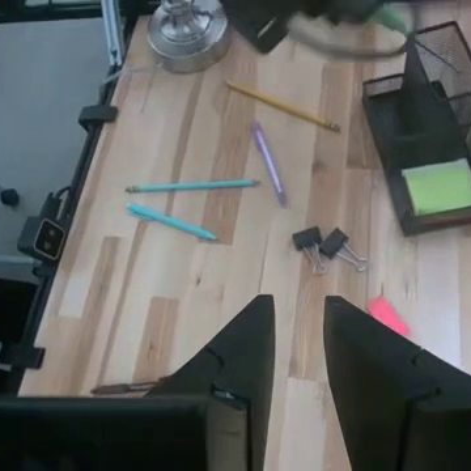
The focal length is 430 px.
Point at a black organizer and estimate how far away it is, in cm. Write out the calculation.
Location: (421, 102)
Opposite edges: (408, 43), (464, 224)
Span in pixels = √((464 − 408)² + (224 − 43)²) = 189 px
Physical span ≈ 21.7 cm
Depth = focal length × physical span ÷ span in pixels = 430 × 21.7 ÷ 189 = 49.4 cm
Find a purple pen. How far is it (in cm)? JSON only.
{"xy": [255, 126], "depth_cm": 58.9}
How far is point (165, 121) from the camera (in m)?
0.62
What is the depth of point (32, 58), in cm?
201.6
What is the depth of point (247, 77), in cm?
62.6
